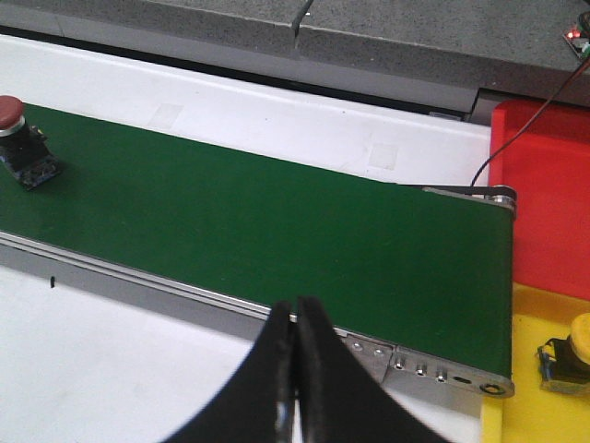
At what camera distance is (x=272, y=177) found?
0.41 metres

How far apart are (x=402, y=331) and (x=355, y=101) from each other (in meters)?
0.36

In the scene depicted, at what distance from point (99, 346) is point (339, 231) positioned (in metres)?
0.22

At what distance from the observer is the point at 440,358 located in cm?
30.6

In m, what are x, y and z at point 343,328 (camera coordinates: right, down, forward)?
(0.036, 0.083, 0.321)

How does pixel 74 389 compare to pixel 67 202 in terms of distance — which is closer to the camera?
pixel 74 389

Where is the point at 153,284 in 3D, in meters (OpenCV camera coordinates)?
(-0.109, 0.058, 0.357)

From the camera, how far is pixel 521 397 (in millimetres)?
357

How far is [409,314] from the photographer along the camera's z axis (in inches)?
12.88

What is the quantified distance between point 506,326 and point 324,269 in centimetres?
13.3

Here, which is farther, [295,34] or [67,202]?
[295,34]

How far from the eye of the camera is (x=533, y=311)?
0.40m

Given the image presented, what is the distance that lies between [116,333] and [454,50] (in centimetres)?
44.0

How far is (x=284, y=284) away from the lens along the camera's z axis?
34.3 centimetres

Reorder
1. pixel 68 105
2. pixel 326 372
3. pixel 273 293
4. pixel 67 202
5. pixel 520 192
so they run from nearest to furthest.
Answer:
pixel 326 372 → pixel 273 293 → pixel 67 202 → pixel 520 192 → pixel 68 105

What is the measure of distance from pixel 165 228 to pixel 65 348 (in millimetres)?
132

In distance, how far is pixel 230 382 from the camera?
0.256 ft

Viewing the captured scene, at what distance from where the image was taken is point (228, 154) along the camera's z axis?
42.9 centimetres

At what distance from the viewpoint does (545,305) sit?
0.39 meters

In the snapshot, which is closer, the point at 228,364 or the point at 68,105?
the point at 228,364

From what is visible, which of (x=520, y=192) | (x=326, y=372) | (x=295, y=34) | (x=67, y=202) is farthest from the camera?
(x=295, y=34)

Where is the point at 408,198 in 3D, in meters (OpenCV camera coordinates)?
(0.101, -0.010, 0.393)

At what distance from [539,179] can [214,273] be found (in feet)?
1.23
